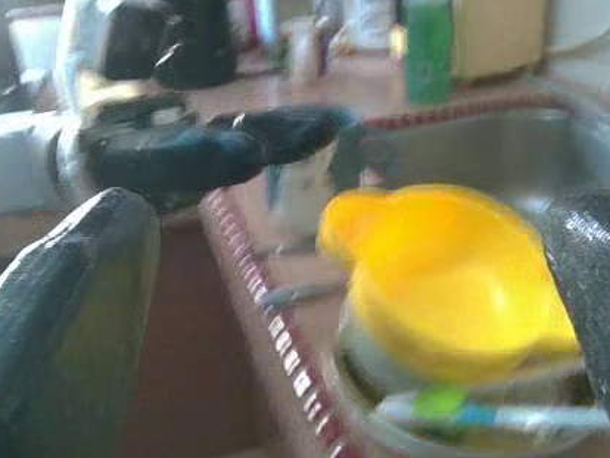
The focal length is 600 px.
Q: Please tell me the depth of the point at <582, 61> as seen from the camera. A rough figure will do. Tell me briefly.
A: It's about 853mm away.
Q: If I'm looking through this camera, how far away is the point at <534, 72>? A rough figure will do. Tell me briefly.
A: 878mm.
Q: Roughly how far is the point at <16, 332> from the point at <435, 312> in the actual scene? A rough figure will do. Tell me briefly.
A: I get 282mm.
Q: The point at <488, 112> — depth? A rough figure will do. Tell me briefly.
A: Roughly 787mm from the viewpoint.
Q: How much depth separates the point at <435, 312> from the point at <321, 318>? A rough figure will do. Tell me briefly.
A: About 83mm further away.
